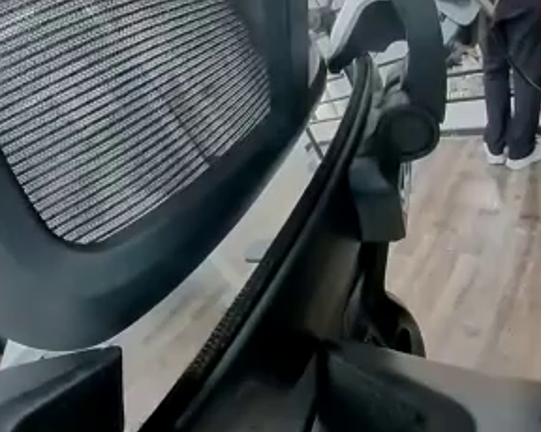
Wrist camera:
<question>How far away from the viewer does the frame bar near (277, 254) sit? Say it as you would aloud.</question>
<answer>Eleven centimetres</answer>
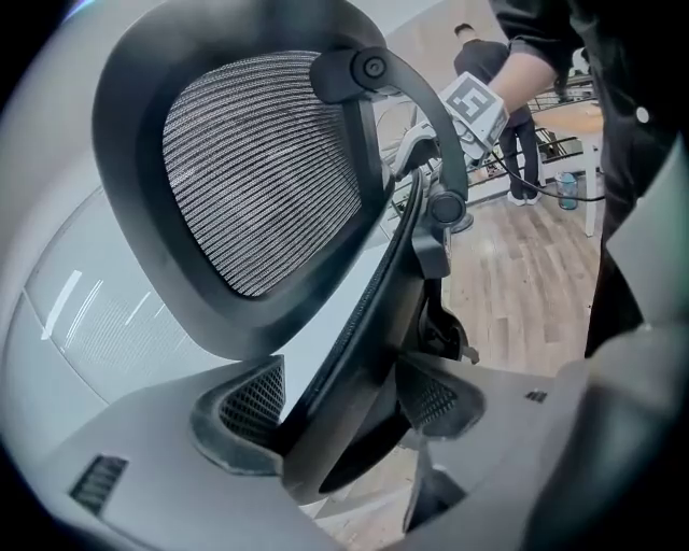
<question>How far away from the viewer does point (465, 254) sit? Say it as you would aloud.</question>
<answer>One hundred nineteen centimetres</answer>
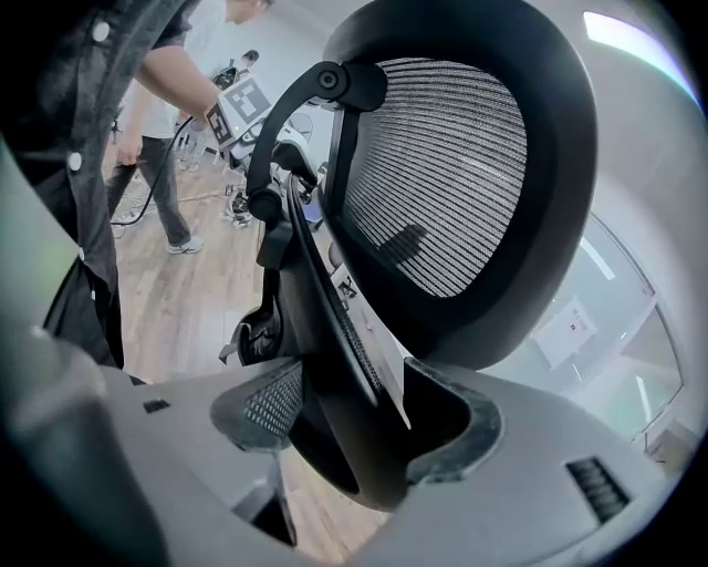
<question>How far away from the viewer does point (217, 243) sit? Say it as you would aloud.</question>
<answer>One hundred twelve centimetres</answer>
